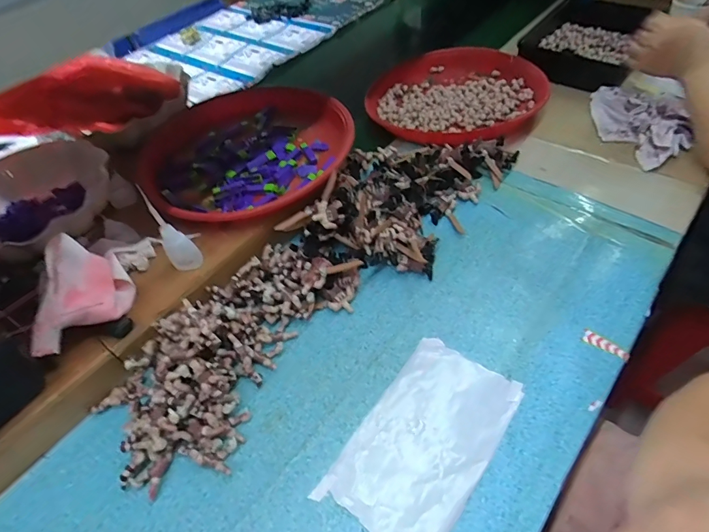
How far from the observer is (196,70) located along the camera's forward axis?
899mm

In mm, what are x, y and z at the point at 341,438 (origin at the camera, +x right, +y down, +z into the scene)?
(-13, 178, 406)

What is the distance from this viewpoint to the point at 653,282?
0.487 metres

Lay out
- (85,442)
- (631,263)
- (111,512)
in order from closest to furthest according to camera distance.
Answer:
1. (111,512)
2. (85,442)
3. (631,263)

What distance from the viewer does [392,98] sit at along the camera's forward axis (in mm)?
750

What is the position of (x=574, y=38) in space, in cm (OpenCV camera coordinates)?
(44.2, -45.6, 79.0)

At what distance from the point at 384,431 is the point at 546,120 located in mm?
576

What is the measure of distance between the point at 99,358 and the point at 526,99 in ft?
2.476

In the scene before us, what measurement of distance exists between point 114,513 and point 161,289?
228 mm

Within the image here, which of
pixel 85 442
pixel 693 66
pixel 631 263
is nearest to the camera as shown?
pixel 85 442

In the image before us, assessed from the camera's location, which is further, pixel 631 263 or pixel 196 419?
pixel 631 263

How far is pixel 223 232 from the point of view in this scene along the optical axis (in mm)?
507

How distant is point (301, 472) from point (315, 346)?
135 mm

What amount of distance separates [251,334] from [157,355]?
10.4cm

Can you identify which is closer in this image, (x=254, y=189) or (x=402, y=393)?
(x=402, y=393)

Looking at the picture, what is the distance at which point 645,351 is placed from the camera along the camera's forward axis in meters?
0.914

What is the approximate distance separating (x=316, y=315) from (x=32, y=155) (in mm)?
485

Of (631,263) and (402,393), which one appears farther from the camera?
(631,263)

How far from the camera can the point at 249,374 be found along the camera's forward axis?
441 millimetres

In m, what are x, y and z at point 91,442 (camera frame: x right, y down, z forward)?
(-0.284, 0.190, 0.425)

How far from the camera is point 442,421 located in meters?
0.406

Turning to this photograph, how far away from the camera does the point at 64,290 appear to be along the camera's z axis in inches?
15.61

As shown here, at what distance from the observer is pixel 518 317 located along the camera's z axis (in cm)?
47.1
